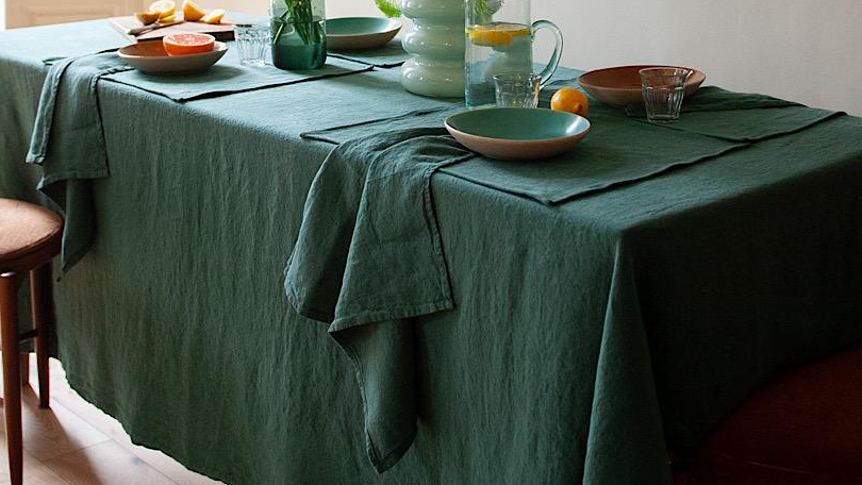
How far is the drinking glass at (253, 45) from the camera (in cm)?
264.3
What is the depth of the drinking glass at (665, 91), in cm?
212.7
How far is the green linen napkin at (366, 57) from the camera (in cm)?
269.9
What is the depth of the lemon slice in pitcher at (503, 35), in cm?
217.4
